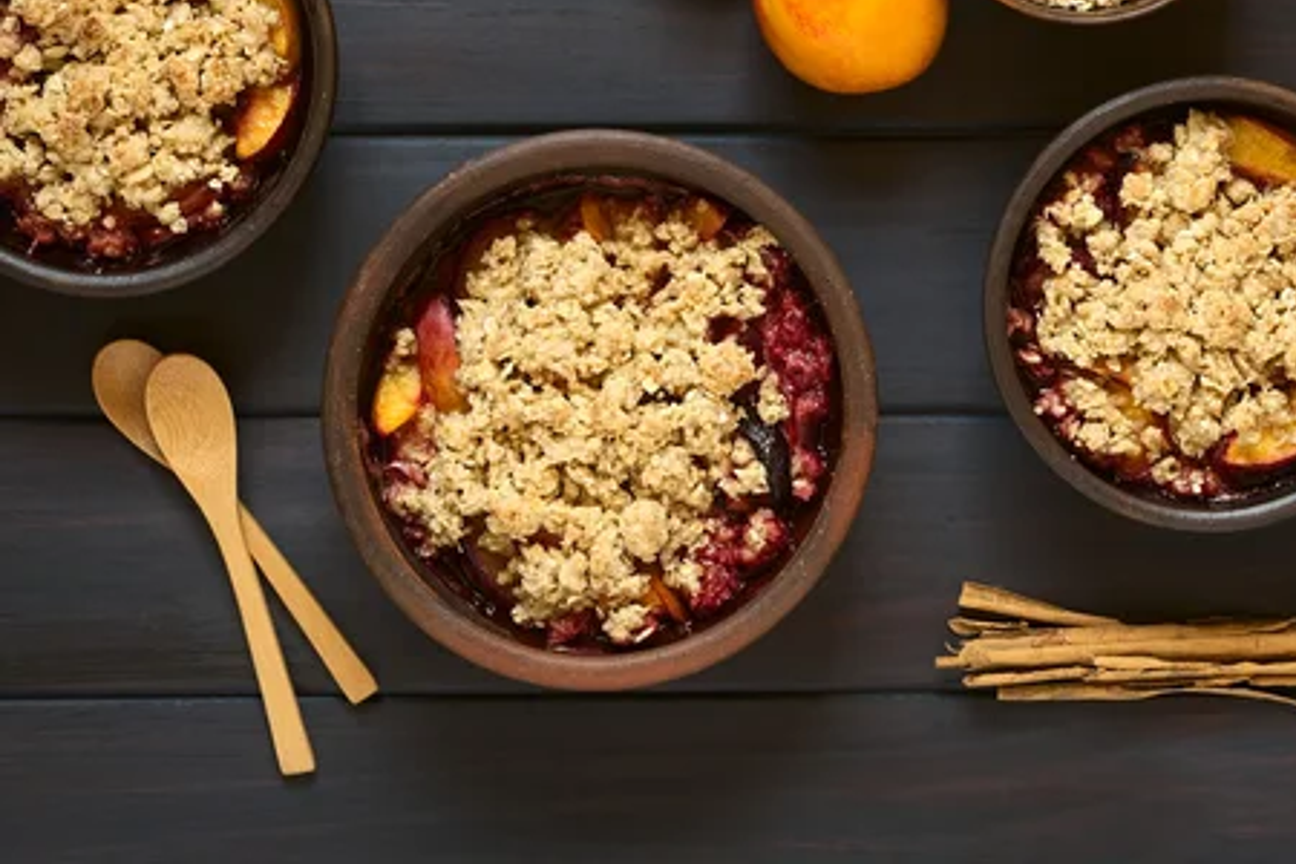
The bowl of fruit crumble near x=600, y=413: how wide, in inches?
7 inches
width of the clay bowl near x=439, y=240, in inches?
7 inches
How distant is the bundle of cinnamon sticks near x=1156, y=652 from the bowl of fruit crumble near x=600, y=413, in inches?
9 inches
